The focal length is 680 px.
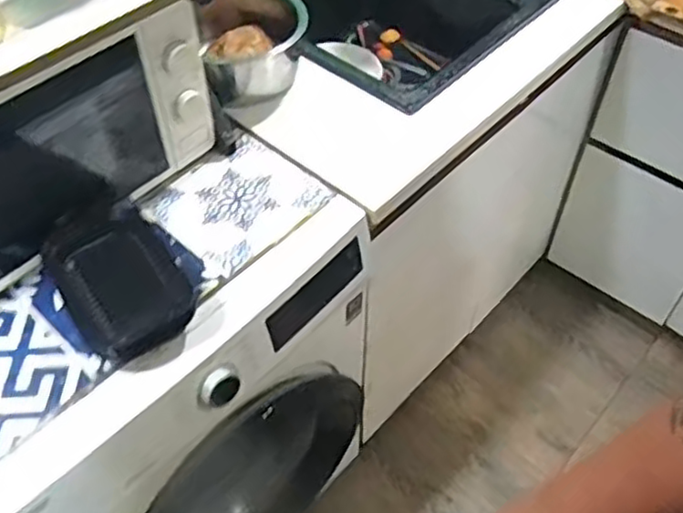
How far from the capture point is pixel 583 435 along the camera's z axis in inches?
67.74

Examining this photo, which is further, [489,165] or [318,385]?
[489,165]

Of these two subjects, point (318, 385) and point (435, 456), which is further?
point (435, 456)

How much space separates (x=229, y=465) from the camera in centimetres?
112.8

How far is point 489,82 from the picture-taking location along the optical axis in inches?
71.11

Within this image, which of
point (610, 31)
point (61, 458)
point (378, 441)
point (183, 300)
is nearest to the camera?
point (61, 458)

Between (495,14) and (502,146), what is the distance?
375 millimetres

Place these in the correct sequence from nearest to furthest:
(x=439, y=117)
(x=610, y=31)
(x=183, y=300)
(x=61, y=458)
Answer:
(x=61, y=458)
(x=183, y=300)
(x=610, y=31)
(x=439, y=117)

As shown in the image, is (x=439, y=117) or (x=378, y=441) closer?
(x=378, y=441)

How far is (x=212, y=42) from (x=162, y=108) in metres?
0.289

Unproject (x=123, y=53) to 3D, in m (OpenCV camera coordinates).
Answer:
(-0.267, -0.249, 0.832)

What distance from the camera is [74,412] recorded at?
0.758m

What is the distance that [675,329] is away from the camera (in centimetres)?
186.2

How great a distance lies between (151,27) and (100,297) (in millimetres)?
336

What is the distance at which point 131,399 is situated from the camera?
777mm

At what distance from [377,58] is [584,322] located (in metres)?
0.970

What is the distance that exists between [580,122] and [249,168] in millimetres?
957

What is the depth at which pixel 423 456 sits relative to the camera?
1.666 m

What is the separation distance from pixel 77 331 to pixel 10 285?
0.142m

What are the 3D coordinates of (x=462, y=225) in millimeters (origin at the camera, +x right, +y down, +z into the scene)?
(341, -88, 1907)

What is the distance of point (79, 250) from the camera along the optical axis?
0.884 m

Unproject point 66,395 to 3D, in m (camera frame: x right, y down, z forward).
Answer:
(-0.314, 0.159, 0.775)

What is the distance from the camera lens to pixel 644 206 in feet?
5.543
